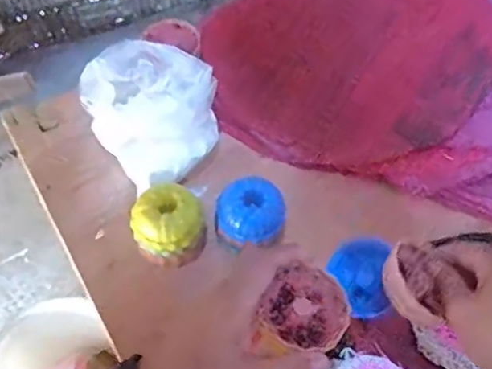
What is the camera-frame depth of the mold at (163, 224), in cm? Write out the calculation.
Edge pixels: (167, 182), (167, 266)
Actual size across the line of sight ≈ 7.3 cm
Size in the image = 266 - 182 = 84 px
Focal length ≈ 560 px
Distance from the camera = focal length · actual size / size in the image = 560 · 7.3 / 84 = 48.7 cm
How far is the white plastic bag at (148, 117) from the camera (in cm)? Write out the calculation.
Edge pixels: (138, 39), (138, 196)
Actual size across the line of sight ≈ 14.8 cm
Size in the image = 196 - 39 = 157 px
Distance from the camera = focal length · actual size / size in the image = 560 · 14.8 / 157 = 52.8 cm
